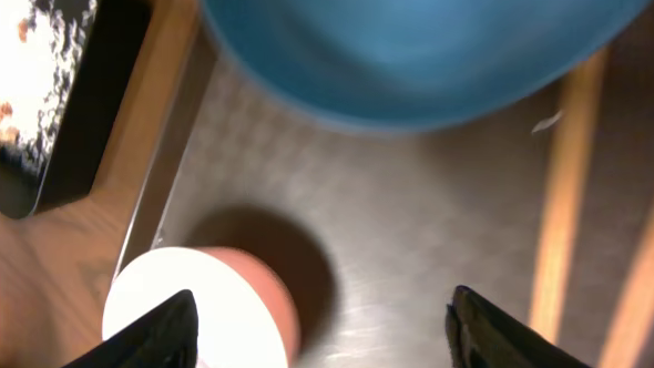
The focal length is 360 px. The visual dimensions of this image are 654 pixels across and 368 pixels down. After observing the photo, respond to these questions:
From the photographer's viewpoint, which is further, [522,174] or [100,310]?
[100,310]

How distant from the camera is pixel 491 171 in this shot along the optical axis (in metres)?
0.18

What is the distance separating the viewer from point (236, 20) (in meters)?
0.18

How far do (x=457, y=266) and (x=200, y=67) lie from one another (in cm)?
19.3

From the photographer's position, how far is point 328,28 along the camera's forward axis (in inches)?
7.86

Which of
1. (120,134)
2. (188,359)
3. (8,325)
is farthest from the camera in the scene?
(8,325)

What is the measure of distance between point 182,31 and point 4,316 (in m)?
0.30

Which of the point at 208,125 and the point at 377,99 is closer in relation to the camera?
the point at 377,99

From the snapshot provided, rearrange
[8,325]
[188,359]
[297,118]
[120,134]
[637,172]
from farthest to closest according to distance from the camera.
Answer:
[8,325]
[120,134]
[297,118]
[637,172]
[188,359]

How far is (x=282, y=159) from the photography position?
0.22 m

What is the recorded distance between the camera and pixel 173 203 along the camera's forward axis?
24.3 centimetres

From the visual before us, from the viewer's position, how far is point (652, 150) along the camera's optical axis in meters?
0.16

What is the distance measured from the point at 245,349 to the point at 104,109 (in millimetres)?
184

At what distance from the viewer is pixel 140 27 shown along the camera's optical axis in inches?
9.12

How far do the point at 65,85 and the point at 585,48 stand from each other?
1.037 ft

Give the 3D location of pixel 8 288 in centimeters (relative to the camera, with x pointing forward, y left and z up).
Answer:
(30.4, 28.0, -9.2)

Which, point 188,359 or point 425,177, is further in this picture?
point 425,177

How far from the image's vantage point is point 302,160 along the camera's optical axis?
21.3 centimetres

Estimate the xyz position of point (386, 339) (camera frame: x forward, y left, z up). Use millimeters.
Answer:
(207, -34, -90)

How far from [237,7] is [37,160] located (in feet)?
0.71

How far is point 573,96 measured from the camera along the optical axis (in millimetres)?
169

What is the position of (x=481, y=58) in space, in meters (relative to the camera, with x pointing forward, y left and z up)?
(0.172, -0.073, 0.060)

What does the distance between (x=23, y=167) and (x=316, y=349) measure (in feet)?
0.88
